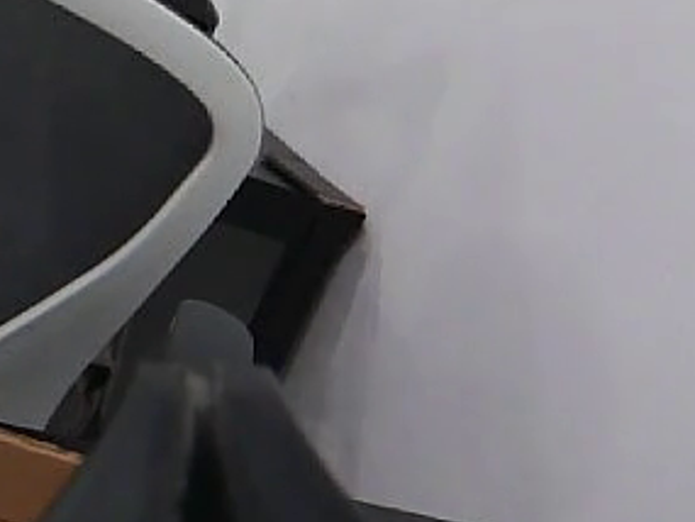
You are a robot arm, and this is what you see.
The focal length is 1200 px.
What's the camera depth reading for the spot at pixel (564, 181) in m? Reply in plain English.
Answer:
The z-distance from the camera to the spot at pixel (564, 181) is 1.33 m.
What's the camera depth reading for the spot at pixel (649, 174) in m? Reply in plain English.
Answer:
The z-distance from the camera to the spot at pixel (649, 174) is 1.23 m.
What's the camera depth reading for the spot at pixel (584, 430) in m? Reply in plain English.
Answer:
The z-distance from the camera to the spot at pixel (584, 430) is 1.25 m.
